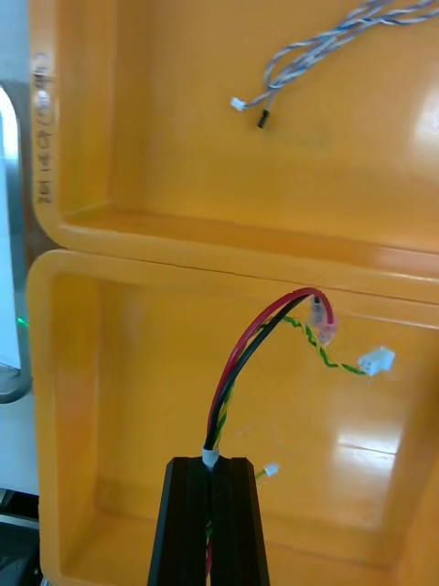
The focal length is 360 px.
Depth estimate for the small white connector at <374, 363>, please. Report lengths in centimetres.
28.7 centimetres, roughly.
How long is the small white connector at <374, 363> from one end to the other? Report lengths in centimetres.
I'd put the small white connector at <374, 363> at 2.7 centimetres.
